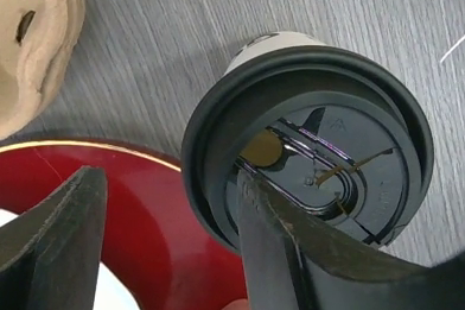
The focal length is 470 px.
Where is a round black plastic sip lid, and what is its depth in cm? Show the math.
Pixel: (318, 119)
Opposite edges: (183, 149), (432, 143)
Size in the image = sqrt((432 - 183)**2 + (149 - 143)**2) = 249 px
Physical size ~ 8.5 cm
Distance from the camera = focal length * physical size / size in the image = 470 * 8.5 / 249 = 16.0 cm
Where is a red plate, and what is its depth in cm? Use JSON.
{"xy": [182, 277], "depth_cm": 32.2}
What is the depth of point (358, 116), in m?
0.147
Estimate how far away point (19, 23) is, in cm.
24.8
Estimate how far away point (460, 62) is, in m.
0.255
